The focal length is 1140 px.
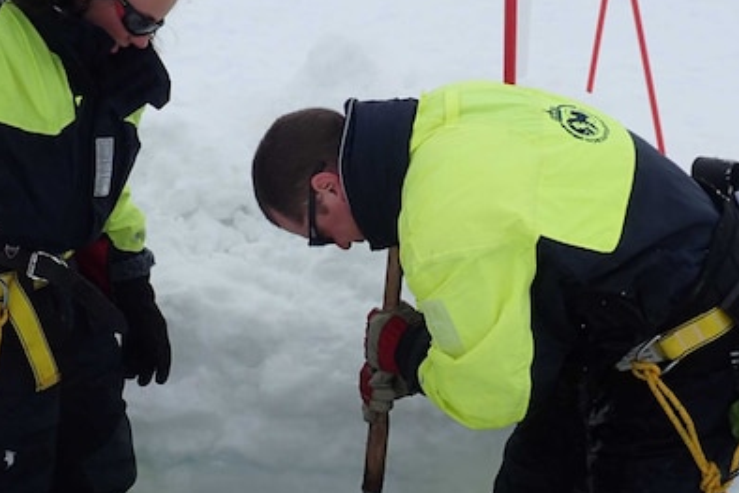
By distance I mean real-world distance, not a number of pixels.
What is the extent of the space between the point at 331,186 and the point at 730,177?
2.83ft

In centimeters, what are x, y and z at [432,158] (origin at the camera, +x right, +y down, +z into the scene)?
(11, -15, 195)

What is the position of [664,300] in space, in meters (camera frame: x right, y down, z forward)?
(0.52, 0.10, 2.05)

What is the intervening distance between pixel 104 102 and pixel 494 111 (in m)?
0.74

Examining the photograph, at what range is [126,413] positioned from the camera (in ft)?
9.80

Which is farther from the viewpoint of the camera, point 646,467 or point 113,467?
point 113,467

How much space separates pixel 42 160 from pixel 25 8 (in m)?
0.29

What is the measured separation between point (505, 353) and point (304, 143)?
20.9 inches

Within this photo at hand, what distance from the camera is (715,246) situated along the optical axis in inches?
83.0

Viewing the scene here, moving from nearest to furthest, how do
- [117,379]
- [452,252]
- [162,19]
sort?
[452,252], [162,19], [117,379]

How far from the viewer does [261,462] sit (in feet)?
11.1

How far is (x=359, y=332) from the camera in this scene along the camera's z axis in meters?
3.40

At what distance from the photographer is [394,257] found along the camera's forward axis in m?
2.62

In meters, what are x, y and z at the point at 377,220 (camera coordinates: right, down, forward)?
(0.01, -0.05, 2.01)

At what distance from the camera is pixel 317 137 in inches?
81.2

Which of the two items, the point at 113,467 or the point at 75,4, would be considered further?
the point at 113,467

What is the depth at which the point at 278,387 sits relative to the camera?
11.0 feet

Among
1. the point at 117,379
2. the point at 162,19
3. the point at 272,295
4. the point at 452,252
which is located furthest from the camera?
the point at 272,295

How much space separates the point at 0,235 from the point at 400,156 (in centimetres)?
77

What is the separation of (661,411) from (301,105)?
8.12 ft

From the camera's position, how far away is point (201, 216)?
381 cm

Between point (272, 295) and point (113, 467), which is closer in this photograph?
point (113, 467)

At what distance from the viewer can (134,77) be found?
85.6 inches
